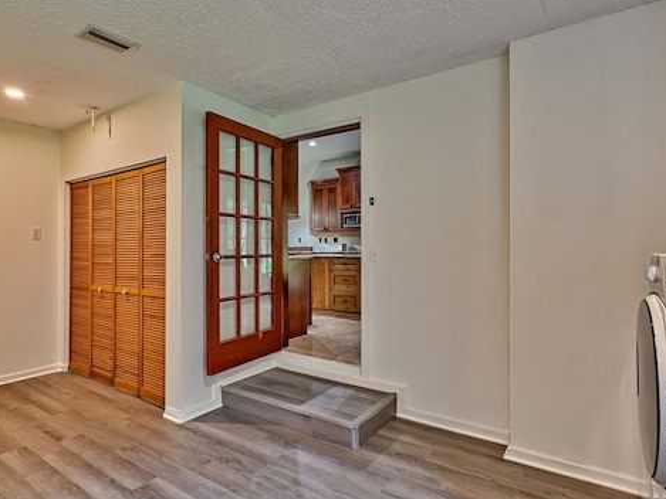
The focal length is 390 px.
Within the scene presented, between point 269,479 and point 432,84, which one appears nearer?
point 269,479

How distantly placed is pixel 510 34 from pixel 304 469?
257cm

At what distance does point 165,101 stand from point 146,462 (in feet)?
7.59

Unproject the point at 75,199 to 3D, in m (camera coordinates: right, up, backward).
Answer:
(-2.48, 0.49, -3.61)

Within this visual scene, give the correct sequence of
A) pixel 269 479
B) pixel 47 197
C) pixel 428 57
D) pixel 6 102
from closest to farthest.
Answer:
pixel 269 479 < pixel 428 57 < pixel 6 102 < pixel 47 197

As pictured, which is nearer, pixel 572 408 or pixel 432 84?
pixel 572 408

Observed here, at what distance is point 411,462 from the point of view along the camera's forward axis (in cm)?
214

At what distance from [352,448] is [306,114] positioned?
2492mm

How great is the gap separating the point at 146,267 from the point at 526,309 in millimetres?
2623

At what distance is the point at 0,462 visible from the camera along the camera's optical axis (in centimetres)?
204

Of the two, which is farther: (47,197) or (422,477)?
(47,197)

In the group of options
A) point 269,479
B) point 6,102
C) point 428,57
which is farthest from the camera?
point 6,102

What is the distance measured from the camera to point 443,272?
8.47 ft

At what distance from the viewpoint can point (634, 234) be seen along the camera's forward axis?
1.94 m

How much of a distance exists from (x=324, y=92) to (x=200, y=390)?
7.71 feet

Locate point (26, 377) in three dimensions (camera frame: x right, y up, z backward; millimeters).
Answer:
(-2785, -1162, -3386)

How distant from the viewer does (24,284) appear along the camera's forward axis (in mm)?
3418

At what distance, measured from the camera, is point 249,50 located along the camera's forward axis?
223 cm

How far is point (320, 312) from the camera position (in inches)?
236

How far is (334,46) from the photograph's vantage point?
2209mm

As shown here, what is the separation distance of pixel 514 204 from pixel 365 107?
1295 mm

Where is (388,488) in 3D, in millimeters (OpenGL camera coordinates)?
(260, -1153, -1907)

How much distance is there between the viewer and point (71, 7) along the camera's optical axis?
175 cm
